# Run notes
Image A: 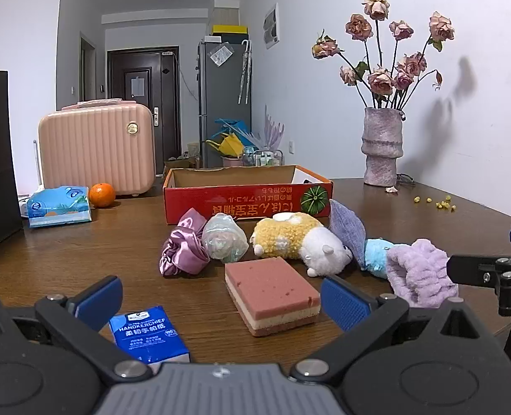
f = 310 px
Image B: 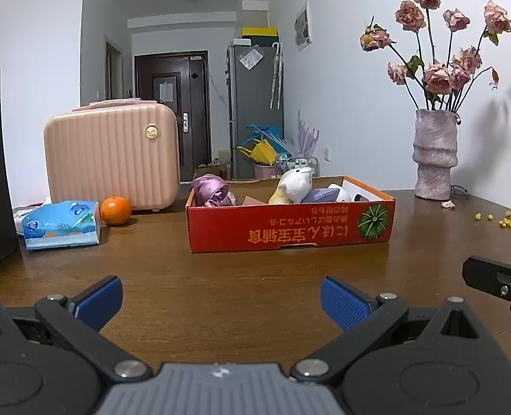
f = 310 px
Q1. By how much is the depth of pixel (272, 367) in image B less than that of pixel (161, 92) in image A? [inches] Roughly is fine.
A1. 179 inches

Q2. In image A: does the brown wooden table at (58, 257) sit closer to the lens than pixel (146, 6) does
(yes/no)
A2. yes

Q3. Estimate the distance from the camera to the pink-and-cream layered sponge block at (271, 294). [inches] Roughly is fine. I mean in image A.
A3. 12 inches

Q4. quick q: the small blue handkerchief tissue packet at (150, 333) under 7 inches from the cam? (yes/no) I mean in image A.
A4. no

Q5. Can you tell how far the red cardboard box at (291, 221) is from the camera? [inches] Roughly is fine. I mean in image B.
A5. 18 inches

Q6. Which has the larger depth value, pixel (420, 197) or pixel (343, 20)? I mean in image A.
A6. pixel (343, 20)

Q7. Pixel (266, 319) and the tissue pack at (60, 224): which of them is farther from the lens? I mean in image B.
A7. the tissue pack at (60, 224)

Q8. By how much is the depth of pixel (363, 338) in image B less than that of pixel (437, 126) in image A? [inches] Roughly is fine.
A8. 32 inches

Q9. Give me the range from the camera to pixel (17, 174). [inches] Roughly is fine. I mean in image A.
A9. 94 inches

